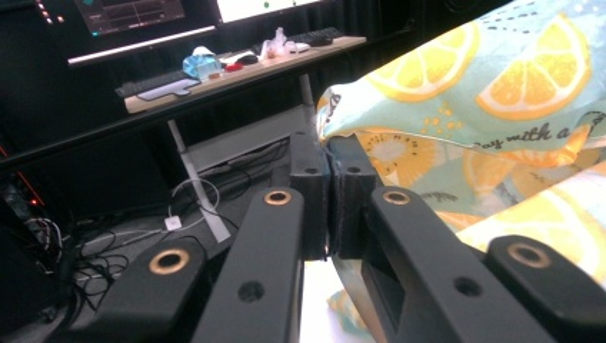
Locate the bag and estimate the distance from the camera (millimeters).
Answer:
[458,107], 109 millimeters

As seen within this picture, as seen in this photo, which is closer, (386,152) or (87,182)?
(386,152)

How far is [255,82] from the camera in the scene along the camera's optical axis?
1056mm

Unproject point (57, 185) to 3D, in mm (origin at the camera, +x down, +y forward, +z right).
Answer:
(67, 1565, -1251)

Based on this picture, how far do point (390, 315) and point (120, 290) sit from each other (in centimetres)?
5.7

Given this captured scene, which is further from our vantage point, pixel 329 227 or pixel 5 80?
pixel 5 80

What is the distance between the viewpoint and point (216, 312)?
0.158ft

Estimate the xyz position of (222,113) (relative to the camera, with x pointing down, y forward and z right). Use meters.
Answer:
(-0.308, 1.639, -0.430)

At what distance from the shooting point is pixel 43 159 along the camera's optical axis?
0.811m

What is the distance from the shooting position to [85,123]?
57.76 inches

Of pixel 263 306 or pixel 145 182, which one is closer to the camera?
pixel 263 306

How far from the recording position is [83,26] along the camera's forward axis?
1177 millimetres

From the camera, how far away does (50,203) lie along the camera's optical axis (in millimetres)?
1581

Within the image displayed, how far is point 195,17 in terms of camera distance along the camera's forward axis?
1.365 m

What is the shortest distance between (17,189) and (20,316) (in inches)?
25.53

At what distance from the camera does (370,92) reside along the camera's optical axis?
116 millimetres

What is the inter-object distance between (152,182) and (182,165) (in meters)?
0.189

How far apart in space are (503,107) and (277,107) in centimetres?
176.0
